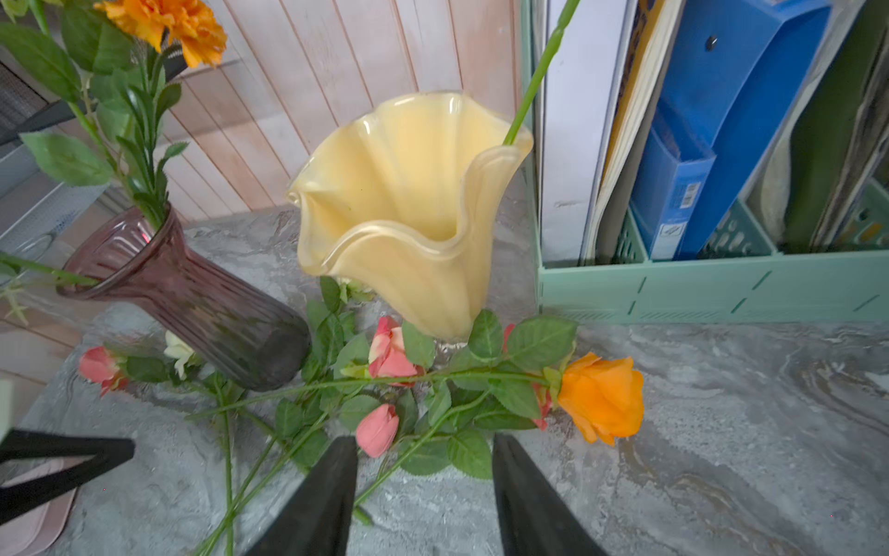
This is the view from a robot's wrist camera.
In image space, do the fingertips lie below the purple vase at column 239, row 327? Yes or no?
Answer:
Yes.
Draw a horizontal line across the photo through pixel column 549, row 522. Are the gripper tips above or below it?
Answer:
Above.
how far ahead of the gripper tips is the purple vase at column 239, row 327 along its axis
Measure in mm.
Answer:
199
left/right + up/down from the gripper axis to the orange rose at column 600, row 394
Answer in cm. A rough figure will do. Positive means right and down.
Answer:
[+13, +10]
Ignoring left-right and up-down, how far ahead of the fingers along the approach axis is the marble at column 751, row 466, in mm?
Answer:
92
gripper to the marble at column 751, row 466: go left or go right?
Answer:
right
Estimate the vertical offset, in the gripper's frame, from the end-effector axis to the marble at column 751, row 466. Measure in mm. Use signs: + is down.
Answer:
+142
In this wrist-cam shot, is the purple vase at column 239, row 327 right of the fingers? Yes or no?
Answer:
No.
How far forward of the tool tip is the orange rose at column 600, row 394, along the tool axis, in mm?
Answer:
112
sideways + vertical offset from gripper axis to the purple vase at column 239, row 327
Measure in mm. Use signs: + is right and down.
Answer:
[-195, +101]
